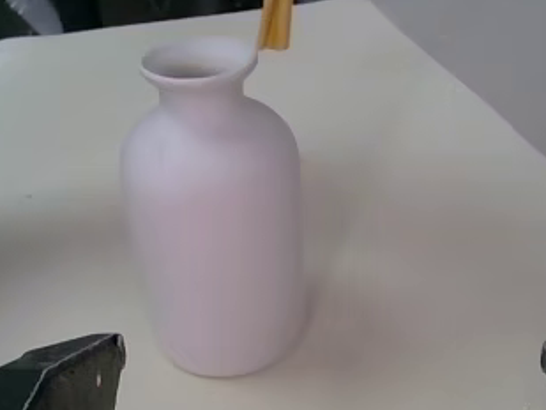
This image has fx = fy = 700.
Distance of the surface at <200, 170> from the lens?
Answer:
From the lens, the surface at <200, 170> is about 266 mm away.
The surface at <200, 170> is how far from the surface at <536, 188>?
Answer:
The distance of the surface at <536, 188> from the surface at <200, 170> is about 273 mm.
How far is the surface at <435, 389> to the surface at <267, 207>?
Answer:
From the surface at <435, 389> to the surface at <267, 207> it is 117 mm.
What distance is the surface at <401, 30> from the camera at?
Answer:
Relative to the camera, the surface at <401, 30> sits at a depth of 720 mm.
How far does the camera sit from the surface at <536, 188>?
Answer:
From the lens, the surface at <536, 188> is about 454 mm away.
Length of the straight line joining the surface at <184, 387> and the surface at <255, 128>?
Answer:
Measured in 3D, the distance from the surface at <184, 387> to the surface at <255, 128> is 130 mm.
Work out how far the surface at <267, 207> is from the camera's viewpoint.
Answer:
The depth of the surface at <267, 207> is 280 mm.
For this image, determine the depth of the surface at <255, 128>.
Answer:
In this image, the depth of the surface at <255, 128> is roughly 276 mm.
